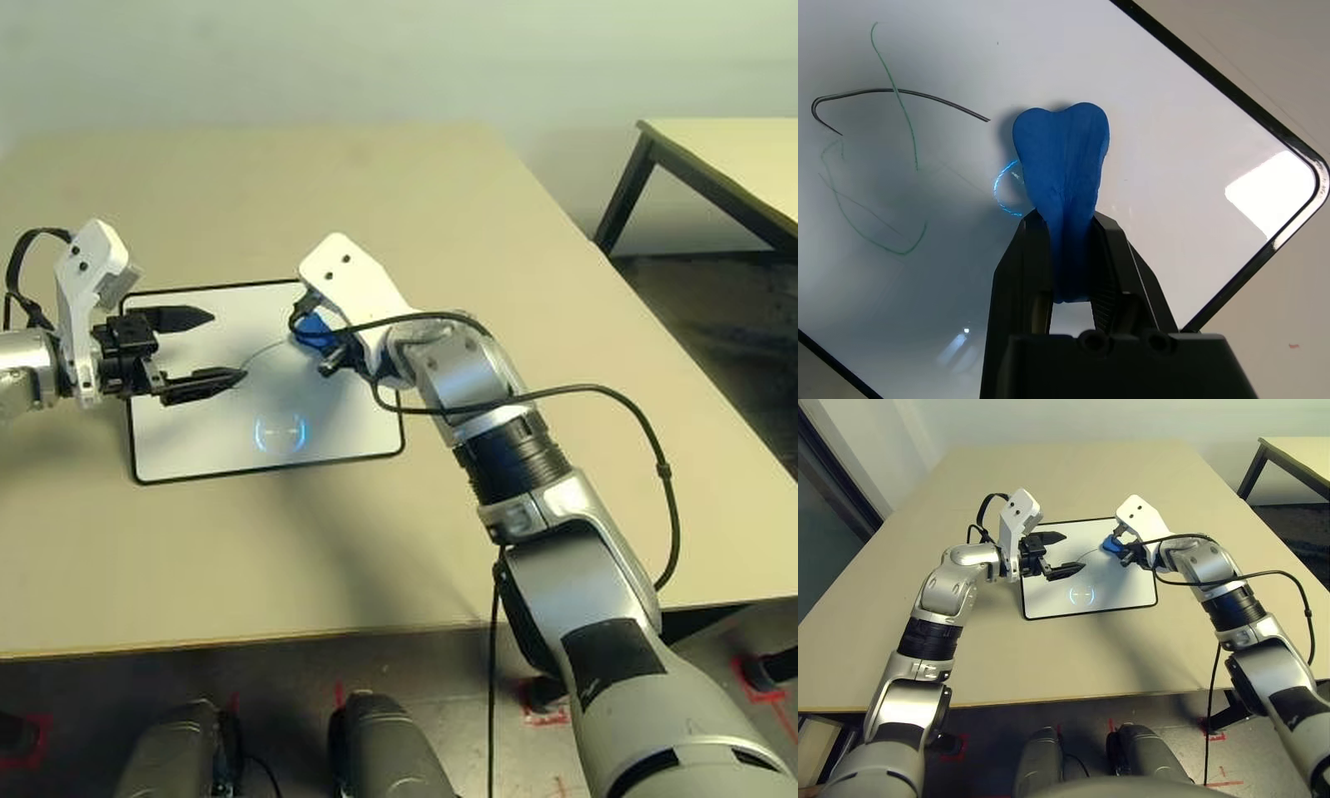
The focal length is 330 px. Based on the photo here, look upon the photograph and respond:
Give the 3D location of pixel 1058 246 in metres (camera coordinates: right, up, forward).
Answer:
(0.000, -0.017, 0.118)

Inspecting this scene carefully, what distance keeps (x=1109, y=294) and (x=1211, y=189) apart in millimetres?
104

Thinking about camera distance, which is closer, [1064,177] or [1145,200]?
[1064,177]

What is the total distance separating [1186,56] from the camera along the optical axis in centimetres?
16.3

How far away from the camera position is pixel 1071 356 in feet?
0.205

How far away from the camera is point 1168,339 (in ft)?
0.220

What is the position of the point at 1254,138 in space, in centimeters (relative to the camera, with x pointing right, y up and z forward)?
(10.0, 3.1, 16.7)

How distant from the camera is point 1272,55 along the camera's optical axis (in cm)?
16.4

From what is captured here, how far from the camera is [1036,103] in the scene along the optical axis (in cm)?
15.9

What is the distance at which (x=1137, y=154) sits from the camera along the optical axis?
165mm

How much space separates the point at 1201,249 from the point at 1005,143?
0.381 feet

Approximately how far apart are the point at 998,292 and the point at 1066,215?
0.043 metres

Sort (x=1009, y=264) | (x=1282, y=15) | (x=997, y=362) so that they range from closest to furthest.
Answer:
(x=997, y=362) → (x=1009, y=264) → (x=1282, y=15)

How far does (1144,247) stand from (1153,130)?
6.0 cm

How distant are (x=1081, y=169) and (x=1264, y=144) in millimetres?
108

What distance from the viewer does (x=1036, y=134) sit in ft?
0.408

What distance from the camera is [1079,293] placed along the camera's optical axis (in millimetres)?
123

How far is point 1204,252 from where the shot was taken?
0.566ft

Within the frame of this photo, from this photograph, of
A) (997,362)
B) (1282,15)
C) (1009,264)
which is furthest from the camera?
(1282,15)

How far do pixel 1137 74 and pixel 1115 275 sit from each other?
0.111 m

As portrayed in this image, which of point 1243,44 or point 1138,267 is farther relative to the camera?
point 1243,44

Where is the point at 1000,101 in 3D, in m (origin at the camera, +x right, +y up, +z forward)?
(-0.029, 0.048, 0.160)

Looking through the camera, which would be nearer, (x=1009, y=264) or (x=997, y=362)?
(x=997, y=362)
